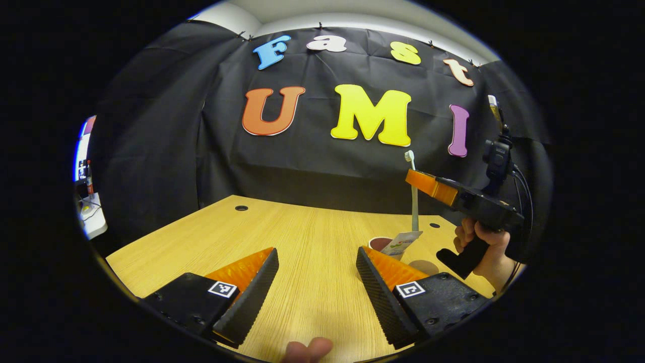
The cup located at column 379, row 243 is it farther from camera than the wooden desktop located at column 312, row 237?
no

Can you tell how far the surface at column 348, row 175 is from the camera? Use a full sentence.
From the lens, the surface at column 348, row 175 is about 641 millimeters away.

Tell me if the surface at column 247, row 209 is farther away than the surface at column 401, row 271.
yes

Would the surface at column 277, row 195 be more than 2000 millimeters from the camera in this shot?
no

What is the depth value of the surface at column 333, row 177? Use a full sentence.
Seen from the camera, the surface at column 333, row 177 lies at a depth of 648 millimeters.

